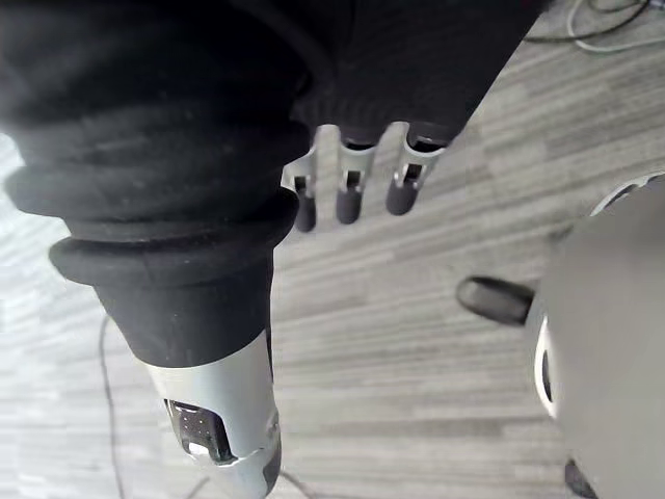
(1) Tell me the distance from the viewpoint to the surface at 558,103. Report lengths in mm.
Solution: 578 mm
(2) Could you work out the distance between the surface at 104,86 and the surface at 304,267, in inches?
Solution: 28.4 in
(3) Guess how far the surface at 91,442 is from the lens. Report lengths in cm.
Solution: 103.2 cm
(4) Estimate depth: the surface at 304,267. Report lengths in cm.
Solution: 76.0 cm
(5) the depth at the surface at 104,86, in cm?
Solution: 4.0 cm
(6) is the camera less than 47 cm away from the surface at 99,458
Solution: no
